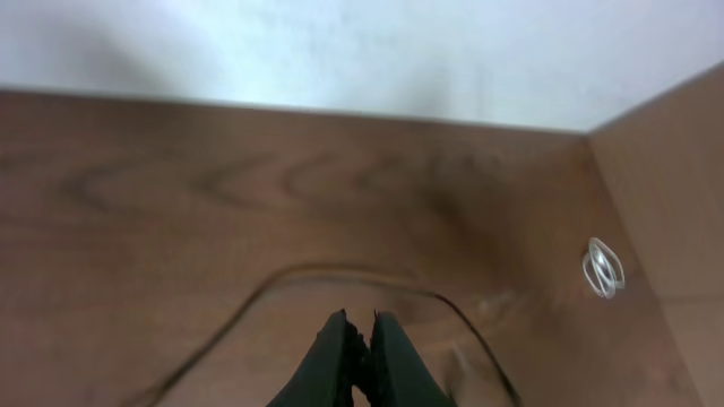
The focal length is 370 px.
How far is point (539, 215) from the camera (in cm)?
68.8
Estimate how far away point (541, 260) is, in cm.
64.3
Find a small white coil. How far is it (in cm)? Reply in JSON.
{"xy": [602, 271], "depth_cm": 72.9}
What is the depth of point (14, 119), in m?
0.327
